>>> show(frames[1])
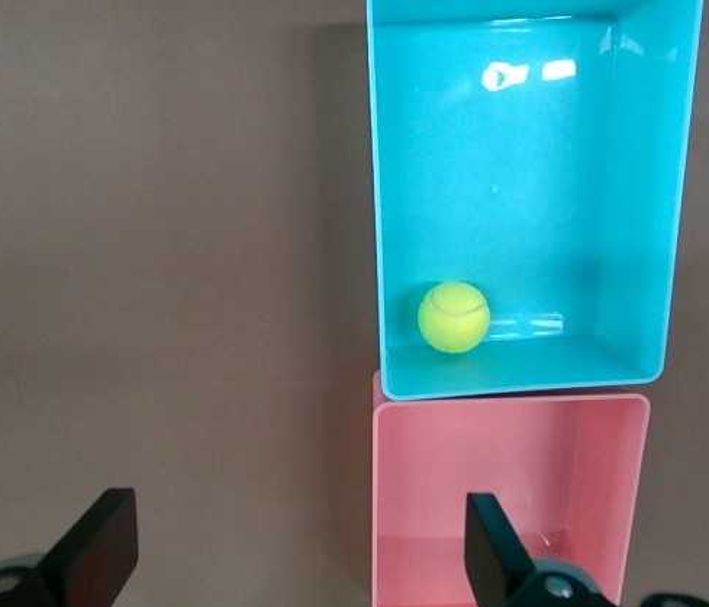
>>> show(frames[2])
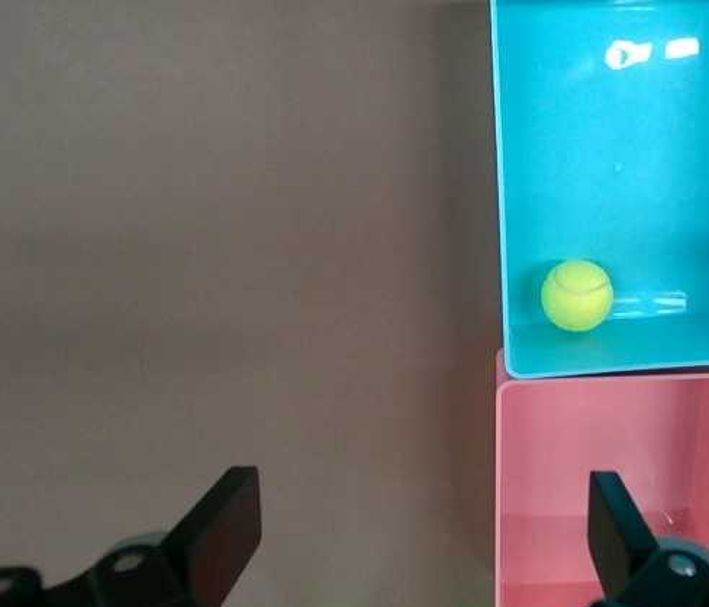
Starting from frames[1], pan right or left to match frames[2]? left
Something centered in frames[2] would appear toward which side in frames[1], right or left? left
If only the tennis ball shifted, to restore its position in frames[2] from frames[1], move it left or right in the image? right
